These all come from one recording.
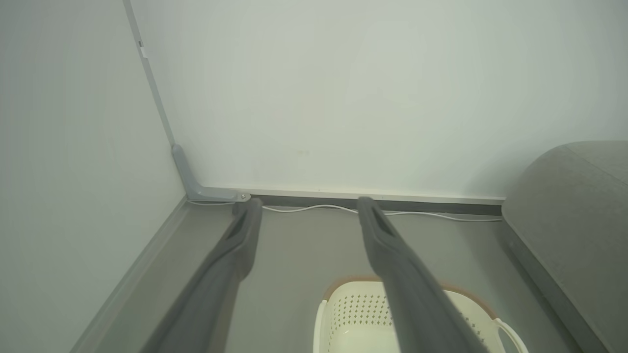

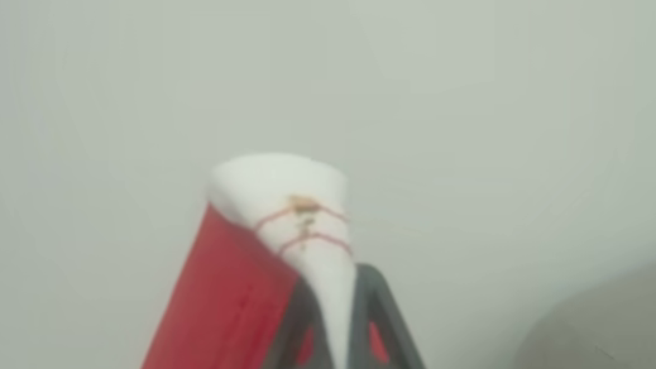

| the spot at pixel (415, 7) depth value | 23 in |
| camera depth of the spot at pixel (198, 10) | 20 in |
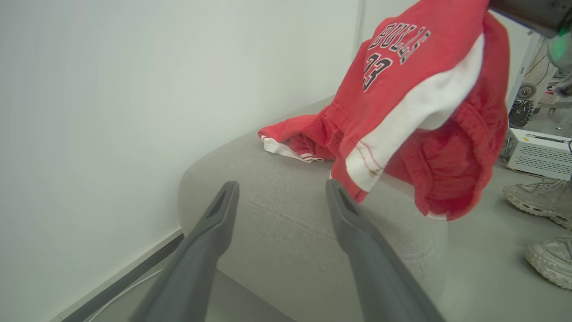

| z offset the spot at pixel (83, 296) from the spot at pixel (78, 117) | 4 in |
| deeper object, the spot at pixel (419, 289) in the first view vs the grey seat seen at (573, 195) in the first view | The grey seat seen at (573, 195) in the first view |
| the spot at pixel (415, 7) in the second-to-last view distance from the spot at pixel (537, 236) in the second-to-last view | 12 in |
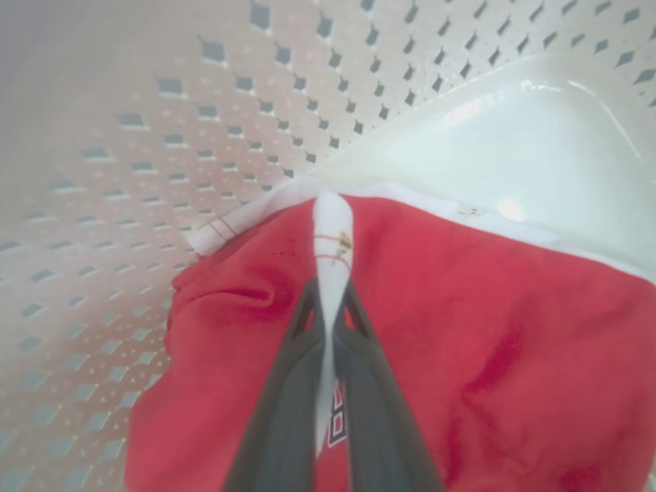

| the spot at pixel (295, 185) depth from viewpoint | 7 in |
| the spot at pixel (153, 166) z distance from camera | 5 in |
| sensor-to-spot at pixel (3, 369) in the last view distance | 5 in |
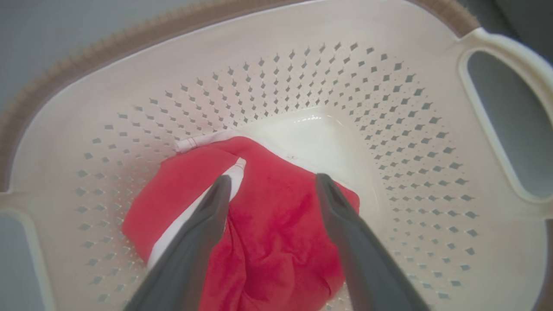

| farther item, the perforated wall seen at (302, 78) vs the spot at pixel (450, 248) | The perforated wall seen at (302, 78) |
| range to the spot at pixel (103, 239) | 7 in |
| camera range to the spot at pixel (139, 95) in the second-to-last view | 4 in |
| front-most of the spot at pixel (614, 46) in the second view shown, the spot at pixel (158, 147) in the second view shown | The spot at pixel (158, 147) in the second view shown |
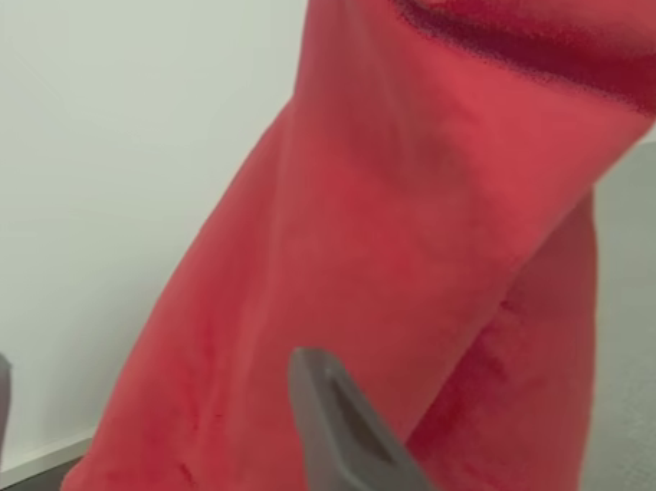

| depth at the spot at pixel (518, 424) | 7 in |
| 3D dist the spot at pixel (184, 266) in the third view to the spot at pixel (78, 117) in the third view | 21 in |
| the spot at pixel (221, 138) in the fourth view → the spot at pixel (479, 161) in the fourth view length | 5 in |
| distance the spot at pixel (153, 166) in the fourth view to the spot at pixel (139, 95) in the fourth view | 1 in |
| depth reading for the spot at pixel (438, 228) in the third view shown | 13 in |
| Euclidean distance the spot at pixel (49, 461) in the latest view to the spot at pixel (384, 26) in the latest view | 29 in |
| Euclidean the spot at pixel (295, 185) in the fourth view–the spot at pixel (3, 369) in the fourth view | 6 in |
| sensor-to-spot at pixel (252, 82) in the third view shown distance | 31 in |
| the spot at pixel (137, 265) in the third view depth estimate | 24 in |
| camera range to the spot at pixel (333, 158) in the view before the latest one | 10 in |
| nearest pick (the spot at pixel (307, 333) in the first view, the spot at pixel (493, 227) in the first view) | The spot at pixel (307, 333) in the first view |
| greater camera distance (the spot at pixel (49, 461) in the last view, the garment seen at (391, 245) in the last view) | The spot at pixel (49, 461) in the last view |
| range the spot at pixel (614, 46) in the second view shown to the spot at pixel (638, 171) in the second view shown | 7 in |
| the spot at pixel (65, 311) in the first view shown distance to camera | 16 in |
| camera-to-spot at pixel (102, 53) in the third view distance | 16 in |
